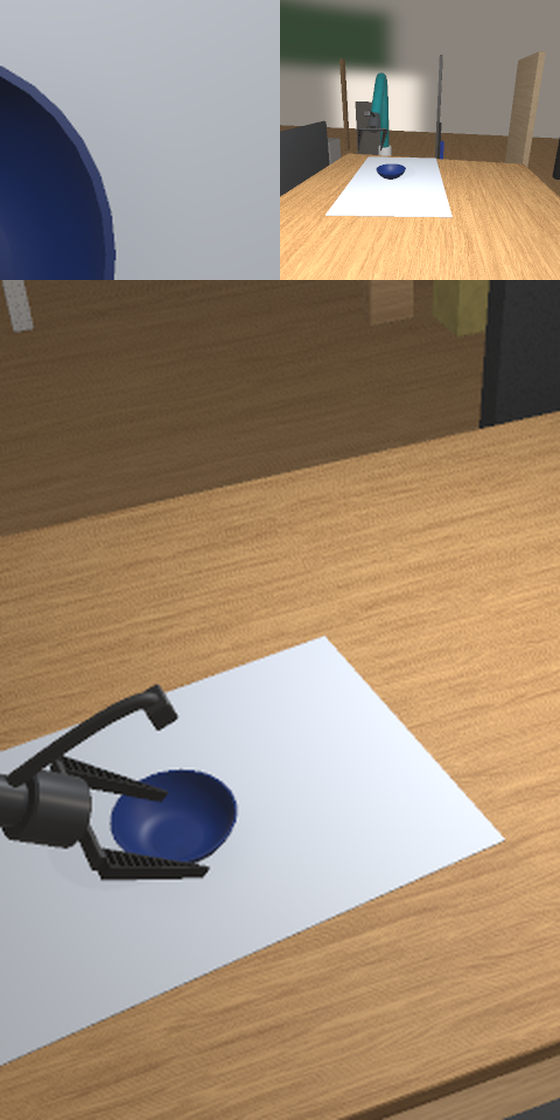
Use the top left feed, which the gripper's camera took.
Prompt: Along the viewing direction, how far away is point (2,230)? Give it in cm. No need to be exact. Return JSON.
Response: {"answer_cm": 29}

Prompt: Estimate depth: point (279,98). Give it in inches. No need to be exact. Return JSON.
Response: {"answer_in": 11}

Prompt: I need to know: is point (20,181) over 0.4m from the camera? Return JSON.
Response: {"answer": false}

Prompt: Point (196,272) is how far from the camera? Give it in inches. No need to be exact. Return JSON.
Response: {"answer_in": 11}

